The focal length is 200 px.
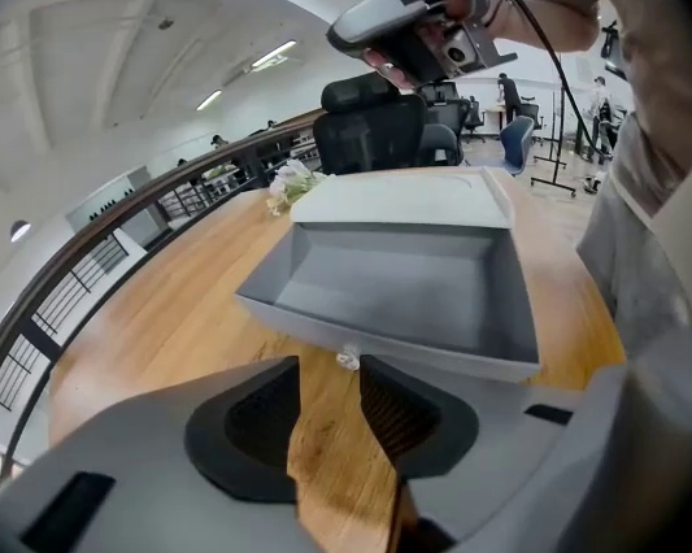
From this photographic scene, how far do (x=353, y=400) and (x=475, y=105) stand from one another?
5869 mm

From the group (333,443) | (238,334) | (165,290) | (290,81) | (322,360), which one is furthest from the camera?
(290,81)

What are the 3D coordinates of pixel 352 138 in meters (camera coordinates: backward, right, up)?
(-0.737, 0.036, 0.602)

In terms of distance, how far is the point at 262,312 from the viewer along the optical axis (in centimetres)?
16.6

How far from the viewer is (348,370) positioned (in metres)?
0.158

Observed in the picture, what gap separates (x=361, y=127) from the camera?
2.296 ft

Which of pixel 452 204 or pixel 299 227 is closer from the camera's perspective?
pixel 452 204

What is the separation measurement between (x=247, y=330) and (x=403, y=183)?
10.54 inches

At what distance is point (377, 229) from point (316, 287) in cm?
9.9

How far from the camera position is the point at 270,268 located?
0.216m

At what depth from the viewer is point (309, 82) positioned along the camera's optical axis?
3.768 meters

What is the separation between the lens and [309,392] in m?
0.150

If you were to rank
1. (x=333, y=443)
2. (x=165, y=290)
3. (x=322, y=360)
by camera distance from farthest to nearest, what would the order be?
(x=165, y=290)
(x=322, y=360)
(x=333, y=443)

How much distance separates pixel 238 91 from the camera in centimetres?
374.5

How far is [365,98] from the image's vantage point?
0.626 m

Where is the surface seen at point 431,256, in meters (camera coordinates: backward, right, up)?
(-0.219, 0.100, 0.022)

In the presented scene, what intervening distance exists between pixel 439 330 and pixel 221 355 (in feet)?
0.734

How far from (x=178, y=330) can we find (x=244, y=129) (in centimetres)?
690.2

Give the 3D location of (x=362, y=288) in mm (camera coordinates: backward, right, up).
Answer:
(-211, 18, -13)

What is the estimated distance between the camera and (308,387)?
0.153m

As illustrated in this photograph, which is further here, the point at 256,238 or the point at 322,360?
the point at 256,238

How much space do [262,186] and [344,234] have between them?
1.071 meters

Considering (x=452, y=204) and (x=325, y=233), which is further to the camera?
(x=325, y=233)
